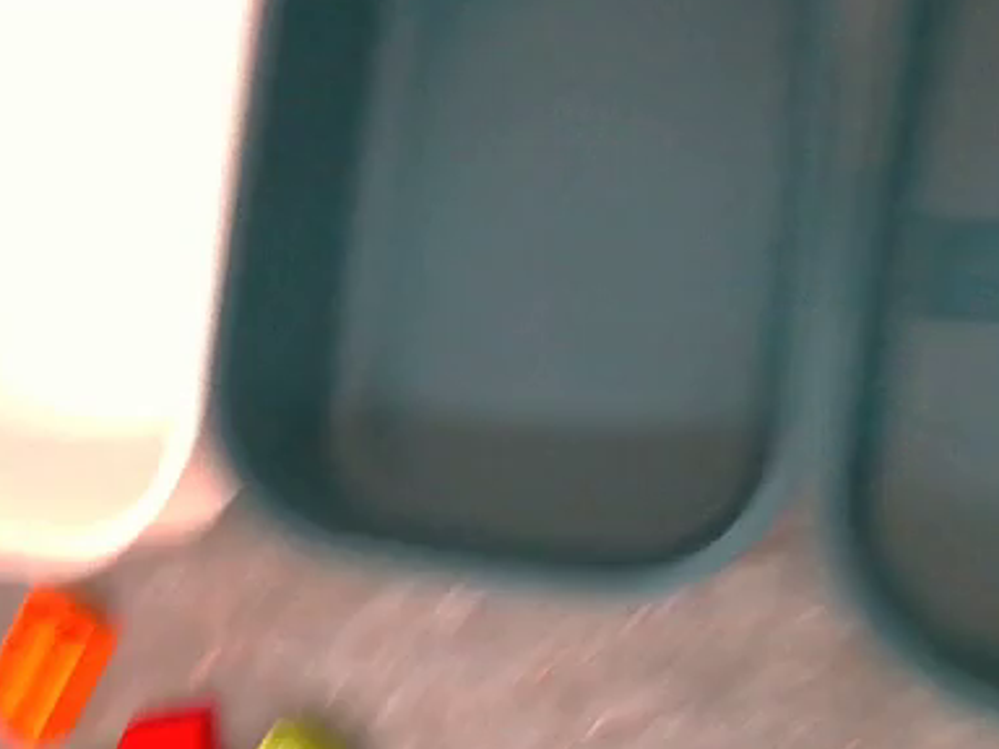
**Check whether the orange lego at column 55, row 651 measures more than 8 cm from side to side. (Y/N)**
N

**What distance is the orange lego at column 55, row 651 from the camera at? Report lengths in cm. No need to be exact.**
around 36 cm

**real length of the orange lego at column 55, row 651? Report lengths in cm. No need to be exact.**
around 6 cm

